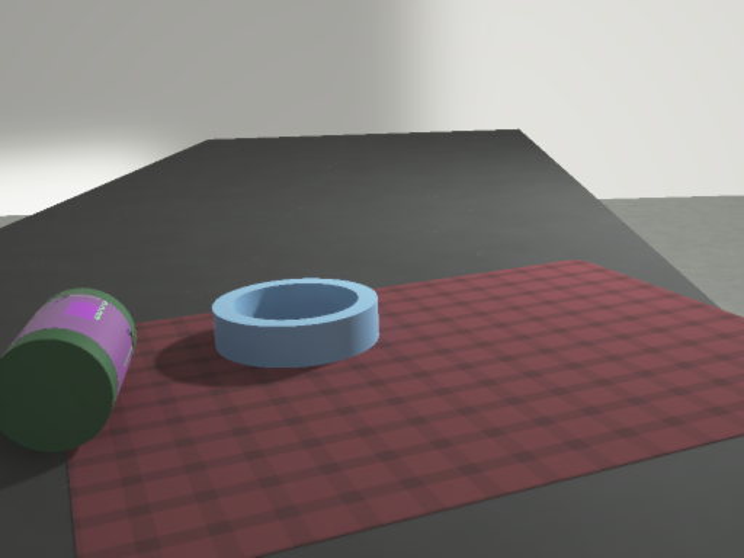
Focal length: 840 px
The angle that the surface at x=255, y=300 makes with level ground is 89°.
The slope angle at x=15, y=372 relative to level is 90°.
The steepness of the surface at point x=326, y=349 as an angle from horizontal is 90°.
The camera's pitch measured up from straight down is 75°.
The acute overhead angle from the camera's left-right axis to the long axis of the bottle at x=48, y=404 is 82°.
